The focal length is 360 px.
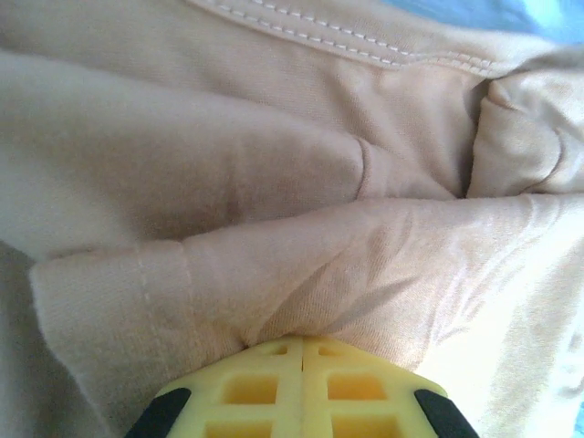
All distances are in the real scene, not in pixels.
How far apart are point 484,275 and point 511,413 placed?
6.0cm

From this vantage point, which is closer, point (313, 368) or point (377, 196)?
point (313, 368)

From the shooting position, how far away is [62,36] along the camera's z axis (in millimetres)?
70

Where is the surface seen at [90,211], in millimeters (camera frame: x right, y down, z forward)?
(-40, -2, 69)

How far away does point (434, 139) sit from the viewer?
0.343 ft

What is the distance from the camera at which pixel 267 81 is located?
0.281 feet

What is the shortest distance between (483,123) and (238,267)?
88 mm

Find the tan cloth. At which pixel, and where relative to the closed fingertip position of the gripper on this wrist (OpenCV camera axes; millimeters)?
(275, 182), offset (-6, -44, -8)

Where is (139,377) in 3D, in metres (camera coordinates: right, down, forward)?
(-0.030, 0.030, 0.067)

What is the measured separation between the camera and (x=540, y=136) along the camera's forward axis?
0.107 m

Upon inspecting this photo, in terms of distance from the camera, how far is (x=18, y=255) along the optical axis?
0.066 meters

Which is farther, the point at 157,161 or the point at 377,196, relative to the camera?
the point at 377,196

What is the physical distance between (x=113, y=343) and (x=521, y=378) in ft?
0.433

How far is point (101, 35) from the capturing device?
0.237 feet

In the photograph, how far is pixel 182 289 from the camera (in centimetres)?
6.7

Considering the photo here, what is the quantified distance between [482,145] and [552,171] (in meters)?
0.023

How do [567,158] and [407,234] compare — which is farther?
[567,158]

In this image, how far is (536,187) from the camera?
4.38 inches
